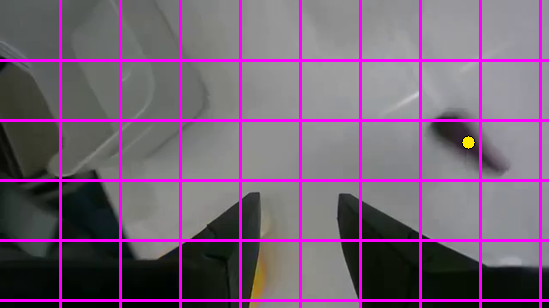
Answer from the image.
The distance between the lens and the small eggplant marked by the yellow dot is 0.20 m.
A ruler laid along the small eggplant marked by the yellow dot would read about 0.06 m.
